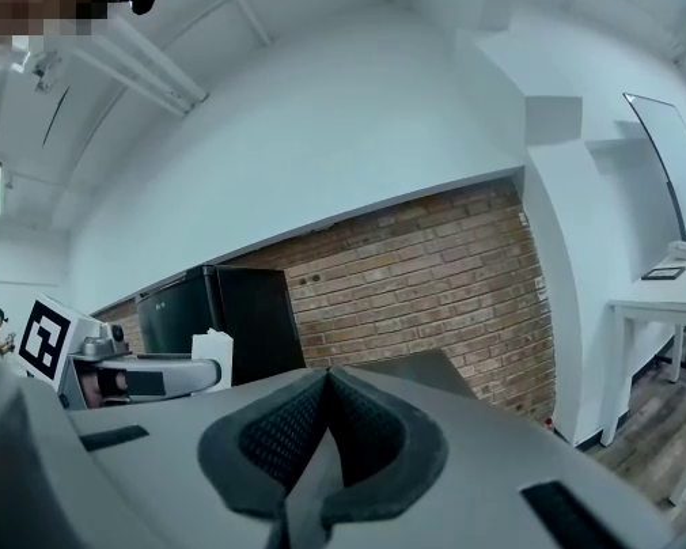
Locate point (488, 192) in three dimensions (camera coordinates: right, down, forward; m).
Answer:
(0.706, -0.388, 0.835)

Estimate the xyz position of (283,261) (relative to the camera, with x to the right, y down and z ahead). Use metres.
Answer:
(-0.311, -0.066, 1.036)

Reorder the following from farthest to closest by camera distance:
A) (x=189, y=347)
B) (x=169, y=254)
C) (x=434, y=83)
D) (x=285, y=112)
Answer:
1. (x=169, y=254)
2. (x=285, y=112)
3. (x=434, y=83)
4. (x=189, y=347)

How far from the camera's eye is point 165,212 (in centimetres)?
110.5

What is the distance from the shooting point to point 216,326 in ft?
1.395

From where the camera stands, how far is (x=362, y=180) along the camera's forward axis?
0.826 metres

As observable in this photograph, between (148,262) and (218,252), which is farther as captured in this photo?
(148,262)

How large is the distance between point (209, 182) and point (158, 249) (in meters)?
0.611

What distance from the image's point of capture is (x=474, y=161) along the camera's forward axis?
728 millimetres

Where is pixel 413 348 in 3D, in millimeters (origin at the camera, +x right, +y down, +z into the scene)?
(319, 335, 881)

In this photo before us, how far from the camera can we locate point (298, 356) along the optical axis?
2.382 feet

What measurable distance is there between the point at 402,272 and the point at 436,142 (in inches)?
23.92

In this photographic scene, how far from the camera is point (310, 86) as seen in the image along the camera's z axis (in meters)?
0.914

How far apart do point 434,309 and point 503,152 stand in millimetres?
775

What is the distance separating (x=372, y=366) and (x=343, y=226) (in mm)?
662

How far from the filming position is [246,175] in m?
0.958

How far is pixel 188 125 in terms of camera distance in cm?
113.5

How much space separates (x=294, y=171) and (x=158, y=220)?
1109 mm

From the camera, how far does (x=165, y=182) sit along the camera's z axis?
1.134 m

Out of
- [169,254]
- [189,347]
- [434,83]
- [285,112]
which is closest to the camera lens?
[189,347]

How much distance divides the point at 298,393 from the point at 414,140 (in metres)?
1.013

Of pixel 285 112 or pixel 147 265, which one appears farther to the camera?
pixel 147 265

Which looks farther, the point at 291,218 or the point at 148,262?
the point at 148,262
